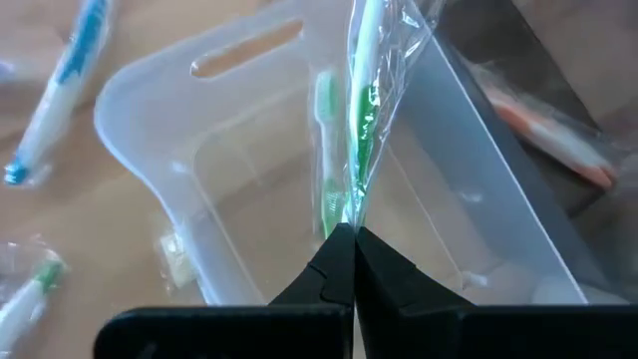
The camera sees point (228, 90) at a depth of 8 inches.
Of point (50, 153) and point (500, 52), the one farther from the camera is point (500, 52).
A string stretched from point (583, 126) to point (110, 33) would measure 13 inches.
